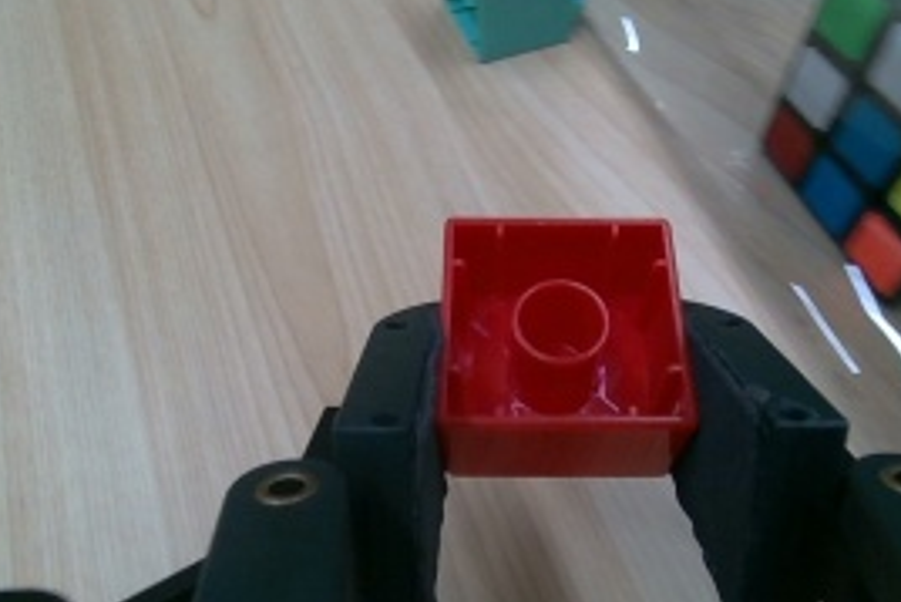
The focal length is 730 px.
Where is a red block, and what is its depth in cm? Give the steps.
Pixel: (563, 385)
Edges: (566, 220), (566, 475)
Size in pixels = 475 - 220 = 255 px
Physical size ≈ 3.1 cm
Distance = focal length · physical size / size in pixels = 730 · 3.1 / 255 = 8.9 cm
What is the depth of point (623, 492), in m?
0.142
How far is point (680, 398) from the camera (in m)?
0.082
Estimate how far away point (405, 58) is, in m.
0.211
